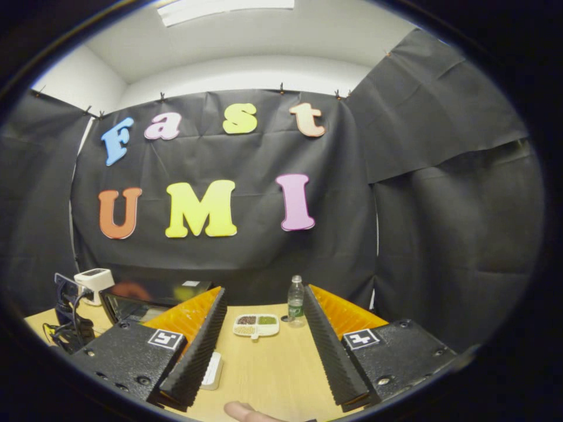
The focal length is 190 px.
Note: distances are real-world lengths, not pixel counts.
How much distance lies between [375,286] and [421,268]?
1.214ft

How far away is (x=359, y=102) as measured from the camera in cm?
94.9

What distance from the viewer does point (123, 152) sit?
762 mm

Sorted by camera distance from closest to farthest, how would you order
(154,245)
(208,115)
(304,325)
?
(304,325)
(154,245)
(208,115)

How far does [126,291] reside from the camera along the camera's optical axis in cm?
40.9

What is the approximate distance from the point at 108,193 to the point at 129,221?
0.24 m

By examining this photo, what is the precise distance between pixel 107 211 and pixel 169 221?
0.42 meters

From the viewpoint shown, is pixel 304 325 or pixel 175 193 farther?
pixel 175 193

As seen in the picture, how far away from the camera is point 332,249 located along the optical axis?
95.2 cm

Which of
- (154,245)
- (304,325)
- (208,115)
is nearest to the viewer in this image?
(304,325)

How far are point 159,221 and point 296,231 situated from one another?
27.47 inches

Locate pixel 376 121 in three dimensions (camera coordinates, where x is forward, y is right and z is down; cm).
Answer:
(85.4, 54.6, -56.7)

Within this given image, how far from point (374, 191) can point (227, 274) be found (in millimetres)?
932

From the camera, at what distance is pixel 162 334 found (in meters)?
0.06

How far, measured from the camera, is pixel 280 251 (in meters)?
0.91

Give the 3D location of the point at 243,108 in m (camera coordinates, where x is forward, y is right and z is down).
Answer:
(0.983, -0.217, -0.710)

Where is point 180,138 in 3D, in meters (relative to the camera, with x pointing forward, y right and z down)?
(0.894, -0.559, -0.474)

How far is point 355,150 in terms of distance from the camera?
1025 millimetres

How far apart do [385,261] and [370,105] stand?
3.267ft

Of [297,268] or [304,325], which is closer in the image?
[304,325]

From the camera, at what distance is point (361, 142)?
1.02m

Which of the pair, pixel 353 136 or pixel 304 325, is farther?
pixel 353 136

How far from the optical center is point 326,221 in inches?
38.05
